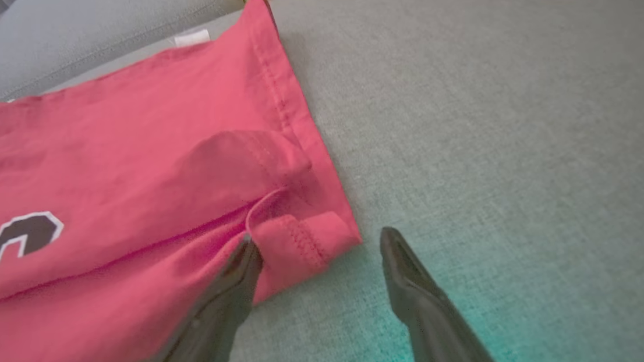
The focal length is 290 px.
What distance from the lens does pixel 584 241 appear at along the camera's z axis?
106mm

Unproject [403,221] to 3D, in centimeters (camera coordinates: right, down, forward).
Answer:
(3.4, 1.7, 12.0)

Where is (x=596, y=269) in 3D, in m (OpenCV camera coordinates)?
(0.101, 0.032, 0.100)

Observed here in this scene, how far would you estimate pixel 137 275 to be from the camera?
10.8 cm

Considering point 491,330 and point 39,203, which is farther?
point 39,203

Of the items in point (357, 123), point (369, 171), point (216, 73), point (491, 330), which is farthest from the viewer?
point (216, 73)

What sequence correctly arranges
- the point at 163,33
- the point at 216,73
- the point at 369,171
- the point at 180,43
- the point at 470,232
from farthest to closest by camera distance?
the point at 163,33, the point at 180,43, the point at 216,73, the point at 369,171, the point at 470,232

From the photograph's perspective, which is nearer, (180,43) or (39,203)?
(39,203)

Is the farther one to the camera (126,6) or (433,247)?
(126,6)

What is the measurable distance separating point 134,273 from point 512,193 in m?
0.160

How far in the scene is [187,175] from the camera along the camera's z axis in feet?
0.360

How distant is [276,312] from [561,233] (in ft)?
0.376

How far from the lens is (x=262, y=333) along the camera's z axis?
0.332 feet

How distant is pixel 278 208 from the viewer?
4.57 inches

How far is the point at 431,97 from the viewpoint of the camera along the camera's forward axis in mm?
162

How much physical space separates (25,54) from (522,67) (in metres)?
0.636

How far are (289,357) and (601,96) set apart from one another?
193 mm

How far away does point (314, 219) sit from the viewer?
10.7cm

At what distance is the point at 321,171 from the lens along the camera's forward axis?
131mm

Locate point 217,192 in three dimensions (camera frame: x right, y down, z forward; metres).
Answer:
(-0.041, 0.005, 0.111)

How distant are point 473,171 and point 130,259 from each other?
0.153 meters

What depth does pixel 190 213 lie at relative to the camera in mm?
111

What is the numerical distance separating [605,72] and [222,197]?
0.208 meters
